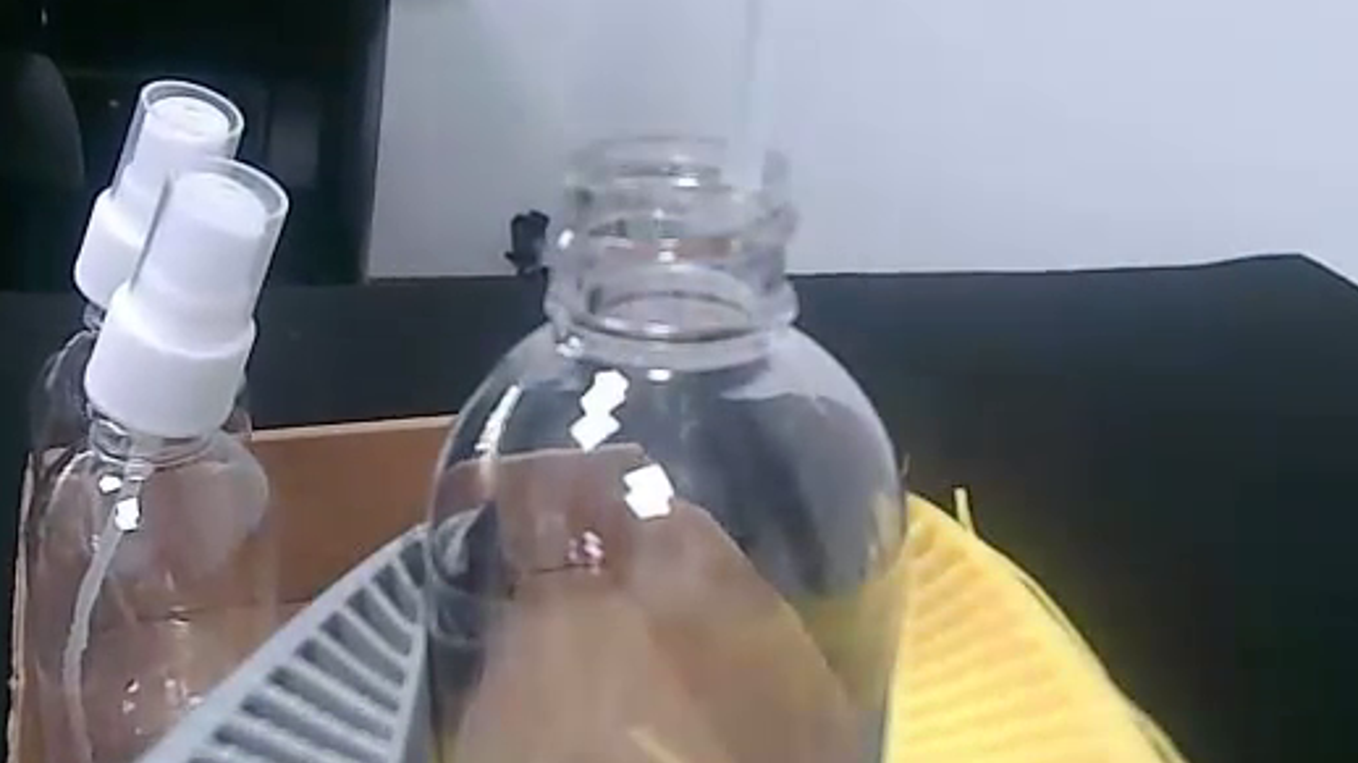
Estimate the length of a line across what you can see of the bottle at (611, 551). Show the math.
Actual span ≈ 4.1 cm
Endpoints: (428, 551), (897, 551)
Apparent span = 897 - 428 = 469 px
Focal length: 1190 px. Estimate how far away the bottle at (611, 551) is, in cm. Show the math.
Depth = focal length * actual span / apparent span = 1190 * 4.1 / 469 = 10.4 cm
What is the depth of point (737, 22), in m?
1.357
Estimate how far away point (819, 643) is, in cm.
9.8
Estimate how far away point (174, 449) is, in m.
0.177
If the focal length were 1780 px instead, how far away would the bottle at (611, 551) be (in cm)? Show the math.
Depth = focal length * actual span / apparent span = 1780 * 4.1 / 469 = 15.6 cm
